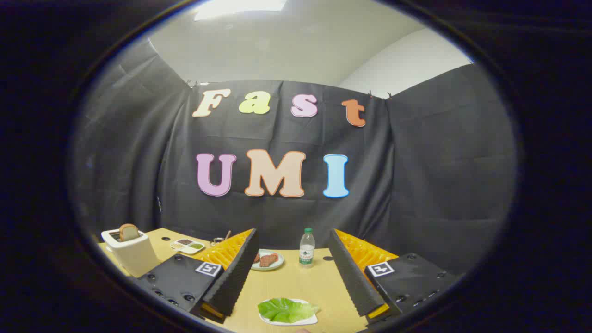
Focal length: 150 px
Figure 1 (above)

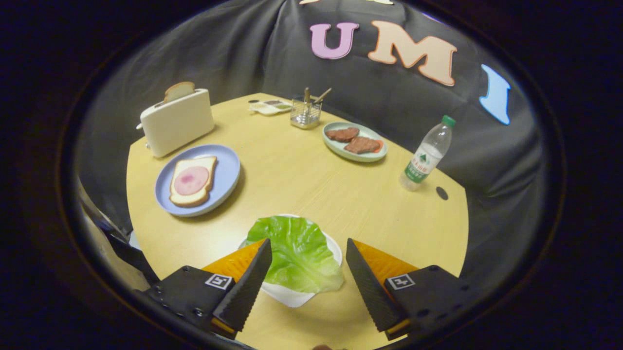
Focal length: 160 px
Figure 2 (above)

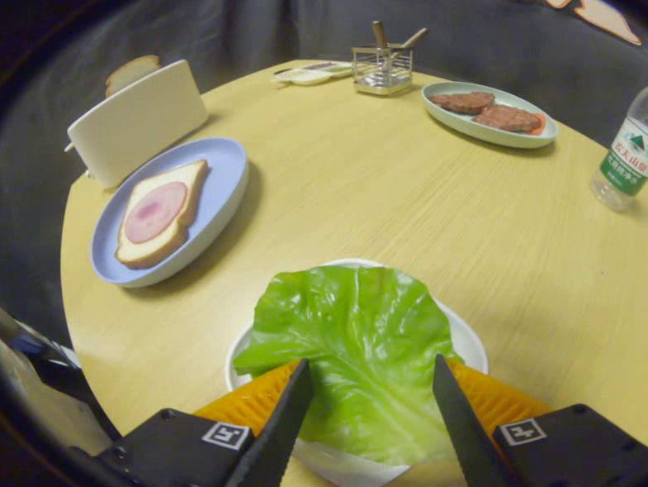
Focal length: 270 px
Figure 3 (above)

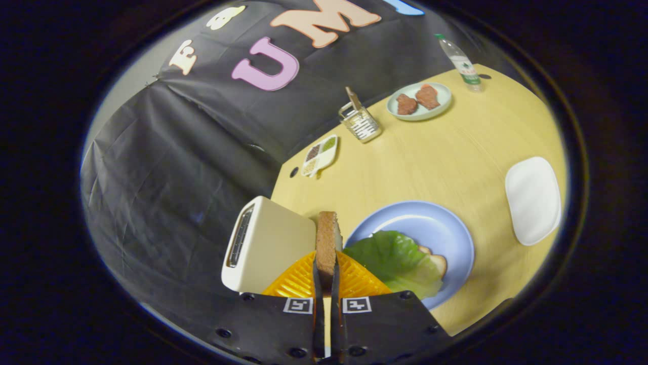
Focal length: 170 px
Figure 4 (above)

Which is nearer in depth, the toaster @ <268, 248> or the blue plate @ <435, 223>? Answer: blue plate
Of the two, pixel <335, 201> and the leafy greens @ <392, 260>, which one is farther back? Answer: pixel <335, 201>
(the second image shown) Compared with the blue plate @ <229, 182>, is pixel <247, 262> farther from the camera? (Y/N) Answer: N
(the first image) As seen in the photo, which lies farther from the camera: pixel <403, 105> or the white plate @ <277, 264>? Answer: pixel <403, 105>
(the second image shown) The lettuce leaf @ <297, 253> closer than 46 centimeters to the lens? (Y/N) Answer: Y
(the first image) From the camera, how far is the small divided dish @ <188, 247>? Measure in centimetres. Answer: 48.7
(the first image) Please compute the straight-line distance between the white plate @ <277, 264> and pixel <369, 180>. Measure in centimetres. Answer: 75.3
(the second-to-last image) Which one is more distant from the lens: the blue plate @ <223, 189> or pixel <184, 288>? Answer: blue plate @ <223, 189>
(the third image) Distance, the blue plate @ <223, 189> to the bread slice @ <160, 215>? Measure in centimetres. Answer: 7.3
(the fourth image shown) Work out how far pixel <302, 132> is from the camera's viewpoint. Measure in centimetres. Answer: 79.9
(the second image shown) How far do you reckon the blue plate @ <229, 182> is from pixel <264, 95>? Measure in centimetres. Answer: 78.4
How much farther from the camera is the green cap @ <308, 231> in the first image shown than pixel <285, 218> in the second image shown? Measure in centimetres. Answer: 31.2
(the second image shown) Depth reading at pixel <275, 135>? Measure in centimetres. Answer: 45.0
